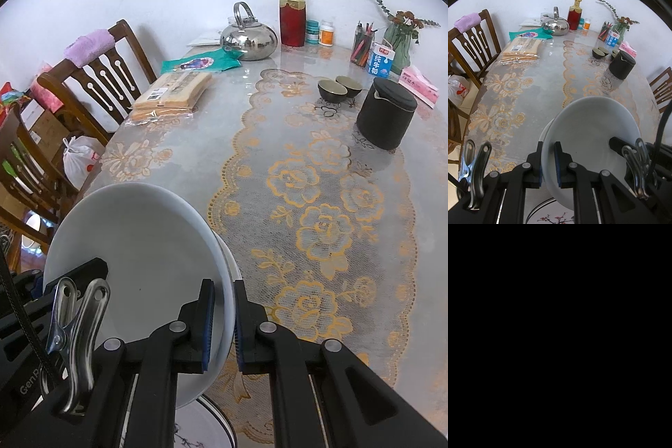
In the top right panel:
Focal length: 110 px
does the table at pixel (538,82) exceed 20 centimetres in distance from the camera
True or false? True.
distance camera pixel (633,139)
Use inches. 4.4
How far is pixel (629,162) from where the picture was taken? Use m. 0.074
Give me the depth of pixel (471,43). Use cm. 39.4
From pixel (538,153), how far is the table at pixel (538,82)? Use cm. 24.5
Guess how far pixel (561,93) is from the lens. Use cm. 29.4
